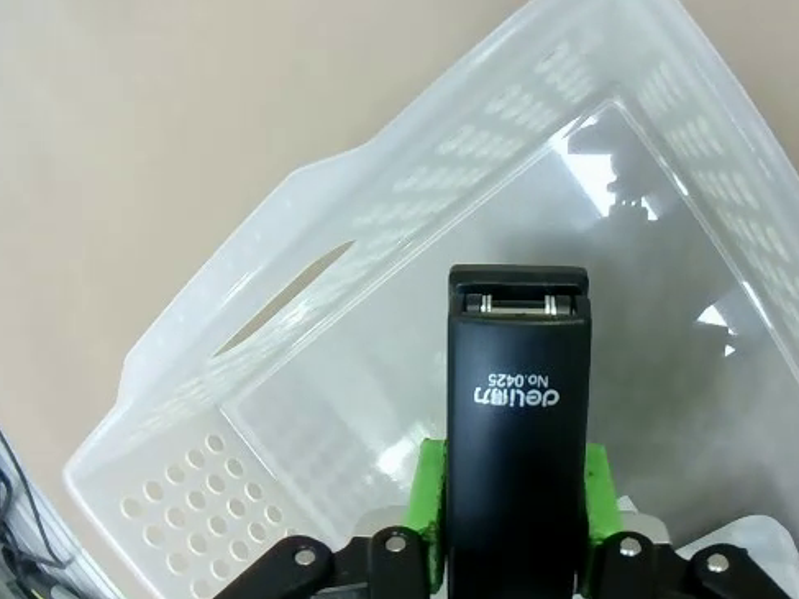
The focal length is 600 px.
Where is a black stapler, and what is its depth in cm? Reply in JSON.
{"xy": [517, 435], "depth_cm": 10.5}
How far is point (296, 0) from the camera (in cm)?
17.7
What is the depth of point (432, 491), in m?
0.120
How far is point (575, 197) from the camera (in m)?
0.165
